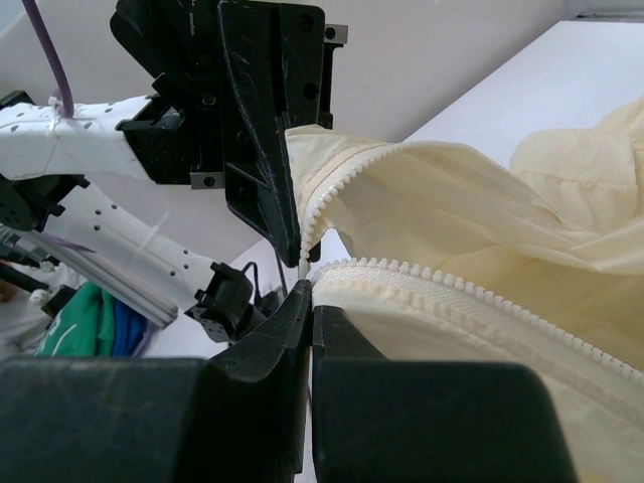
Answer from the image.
Is the spot at pixel [233, 92] further away from the camera than the spot at pixel [128, 116]? Return a boolean.
Answer: False
ok so the spot at pixel [146, 334] and the spot at pixel [590, 308], which one is further away from the camera in this shot
Answer: The spot at pixel [146, 334], by depth.
Let me know the depth of the spot at pixel [516, 84]. Use m. Roughly is fine.
Answer: About 0.69 m.
